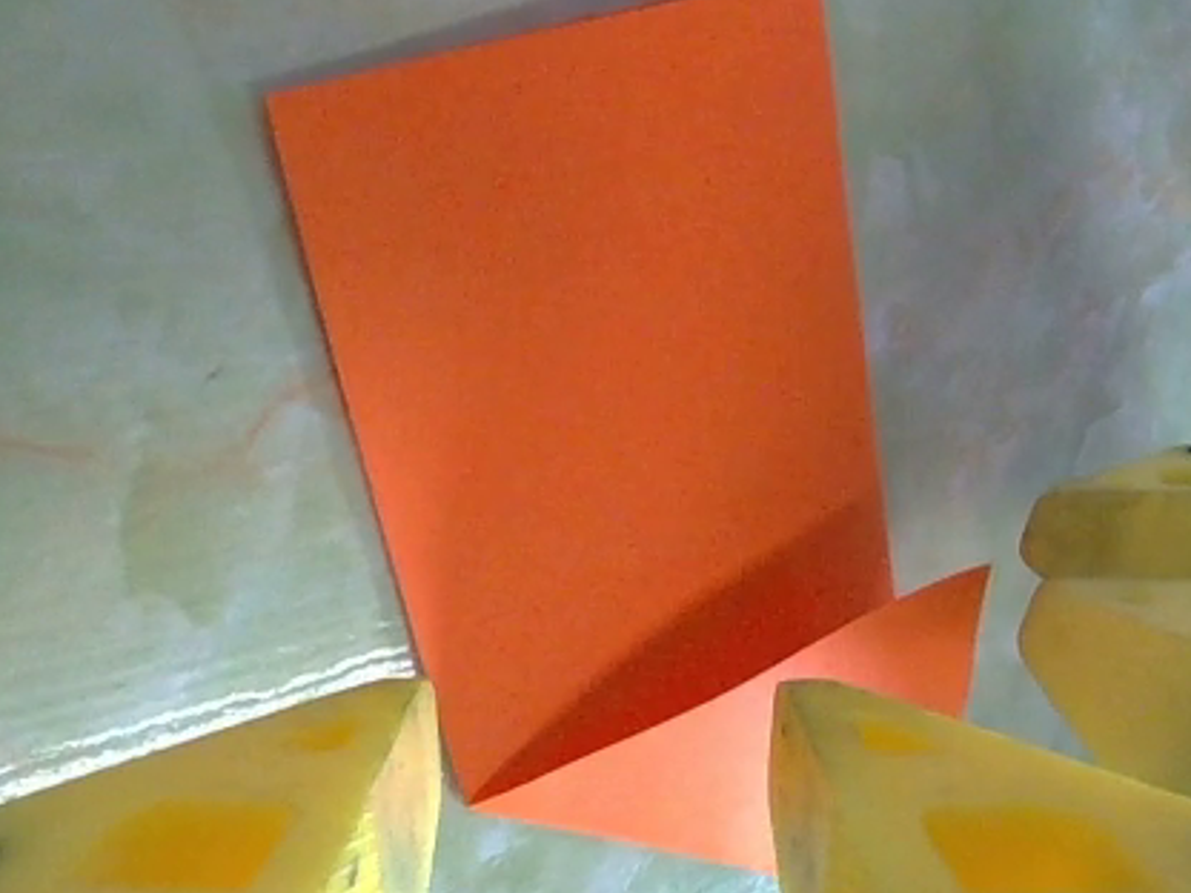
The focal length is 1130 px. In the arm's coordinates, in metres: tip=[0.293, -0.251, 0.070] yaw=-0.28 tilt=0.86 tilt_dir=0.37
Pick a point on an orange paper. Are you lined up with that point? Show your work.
Orange paper: pixel (574, 230)
Where the gripper would land, going straight down: (292, 541)
Offset right in the picture ≈ 0.043 m
Offset up in the picture ≈ 0.039 m
Picture right, in the arm's axes = (cos(yaw), sin(yaw)) = (cos(-0.28), sin(-0.28)) = (0.961, -0.276)
Picture up, in the arm's axes = (-sin(yaw), cos(yaw)) = (0.276, 0.961)
Move = offset right * picture right + offset up * picture up = 0.043 * (0.961, -0.276) + 0.039 * (0.276, 0.961) = (0.052, 0.026) m
Target = tip + move = (0.293, -0.251) + (0.052, 0.026) = (0.345, -0.225) m
Distance to move = sqrt(0.052^2 + 0.026^2) = 0.058 m
Lined up (within 0.02 m)? 0.058 >= 0.02, so no
